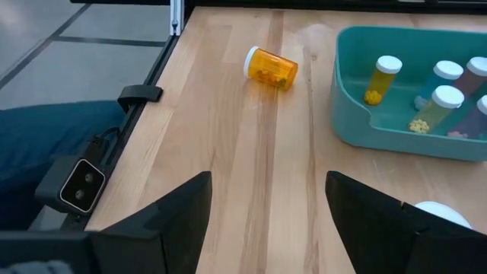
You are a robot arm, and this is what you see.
> Would lifting the white cap at (447,96) straight up in the picture leave it on the right side of the image?
yes
> With the picture turned half a revolution, where would the gripper lie relative to the white cap at (447,96), right or left?
right
